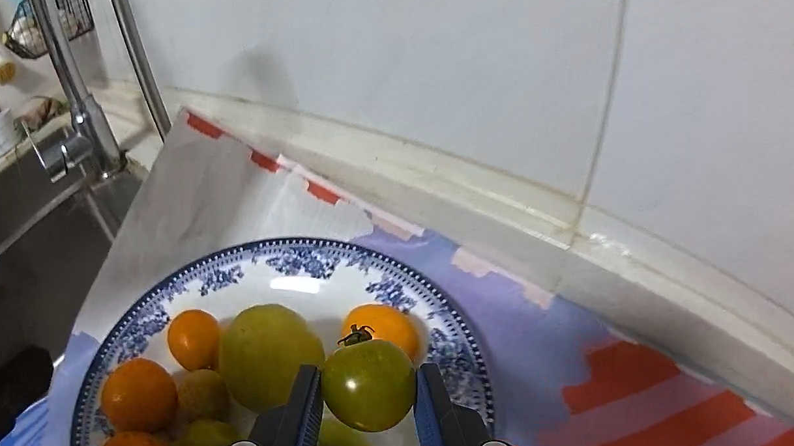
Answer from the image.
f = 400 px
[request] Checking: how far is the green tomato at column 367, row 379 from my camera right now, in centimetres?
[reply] 11.1 cm
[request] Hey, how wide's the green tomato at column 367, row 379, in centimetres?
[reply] 2.8 cm
